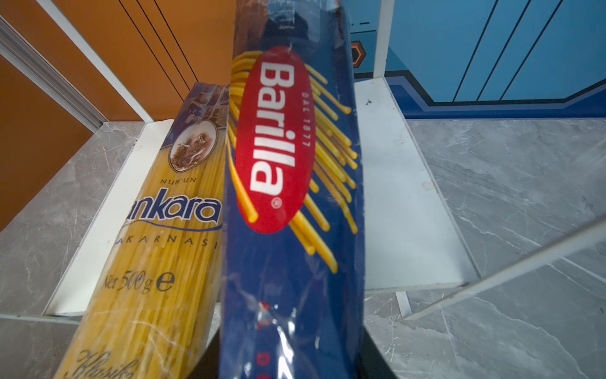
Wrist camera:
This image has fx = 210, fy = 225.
If I'm looking through this camera, how far away is the spot at (377, 315) in cm? Answer in JSON.
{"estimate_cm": 25.4}

The spot at (90, 182) — depth in cm? Answer in JSON.
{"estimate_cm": 49.0}

Distance of the spot at (380, 229) from the lens in cm? Answer in JSON.
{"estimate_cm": 14.3}

What's the depth to the spot at (432, 264) in cm? Answer in JSON.
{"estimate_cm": 12.5}

Say whether the spot at (185, 109) is located less than 40 cm from the camera that shot this. Answer in JSON.
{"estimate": true}

Distance between the spot at (380, 229) and the spot at (432, 264) please
[cm] Answer in JSON.
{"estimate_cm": 3.4}

The spot at (90, 182) to the spot at (150, 296), how far in cm? Answer in JSON.
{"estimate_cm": 55.1}

